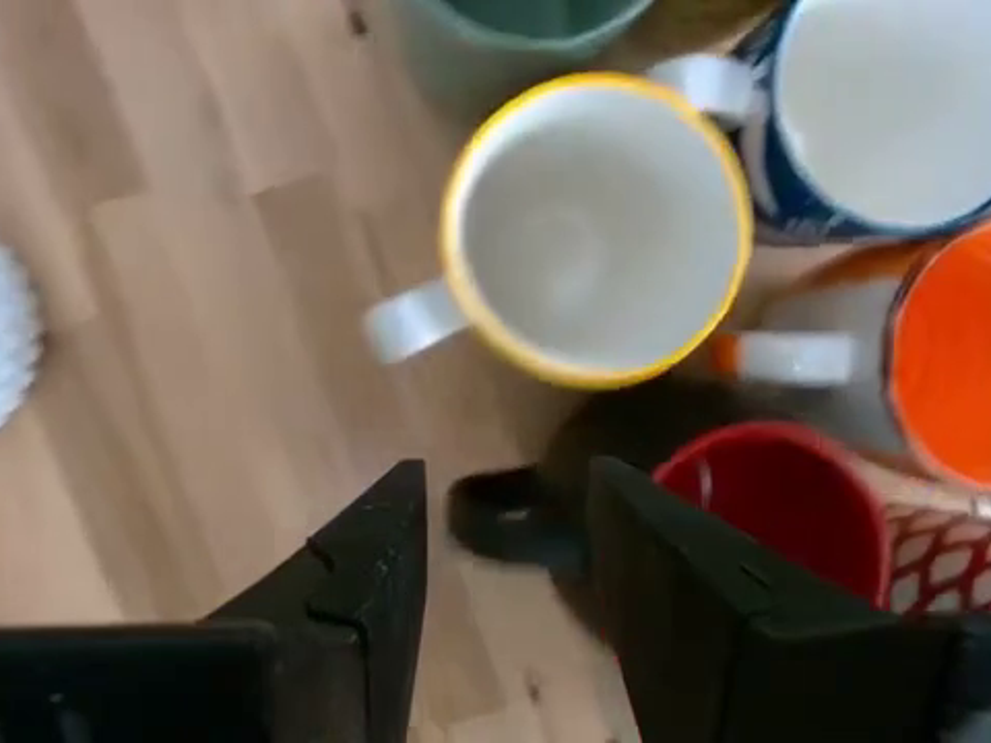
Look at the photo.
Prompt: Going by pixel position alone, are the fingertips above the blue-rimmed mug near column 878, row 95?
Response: No.

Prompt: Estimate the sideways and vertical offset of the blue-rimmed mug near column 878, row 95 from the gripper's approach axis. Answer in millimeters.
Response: It's 108 mm to the right and 63 mm up.

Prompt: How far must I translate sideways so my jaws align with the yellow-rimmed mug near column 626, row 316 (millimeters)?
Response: Best guess: 42 mm to the right.

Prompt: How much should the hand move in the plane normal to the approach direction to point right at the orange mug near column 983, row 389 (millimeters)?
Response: The alignment correction needed for the orange mug near column 983, row 389 in the end effector's frame is 159 mm to the right and 24 mm down.

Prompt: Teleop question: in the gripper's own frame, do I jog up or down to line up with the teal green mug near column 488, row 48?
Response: To aim directly at the teal green mug near column 488, row 48, the end effector must shift, in its own frame, up.

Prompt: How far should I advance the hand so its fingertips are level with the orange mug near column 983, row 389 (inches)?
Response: The orange mug near column 983, row 389 is 4.0 in ahead.

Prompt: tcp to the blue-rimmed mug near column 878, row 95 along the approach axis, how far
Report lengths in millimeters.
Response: It's 106 mm.

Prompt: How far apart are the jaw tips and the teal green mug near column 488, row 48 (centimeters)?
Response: approx 13.5 cm

